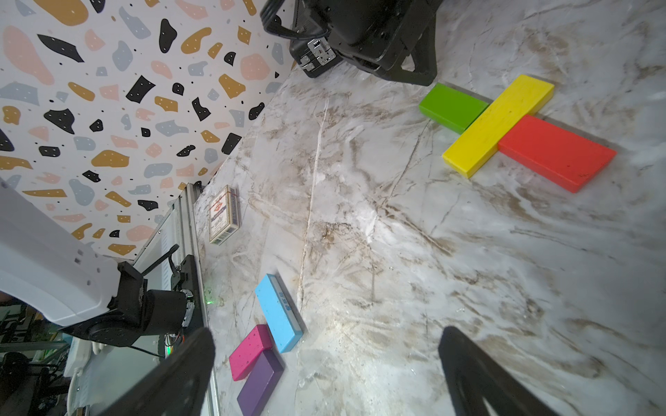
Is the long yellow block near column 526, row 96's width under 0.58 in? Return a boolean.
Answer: False
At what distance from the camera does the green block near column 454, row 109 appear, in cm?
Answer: 22.8 cm
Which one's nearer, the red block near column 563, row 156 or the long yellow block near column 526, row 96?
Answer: The red block
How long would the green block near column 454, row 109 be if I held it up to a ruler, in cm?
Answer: 5.7 cm
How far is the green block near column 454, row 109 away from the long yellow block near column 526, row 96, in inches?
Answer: 2.1 in
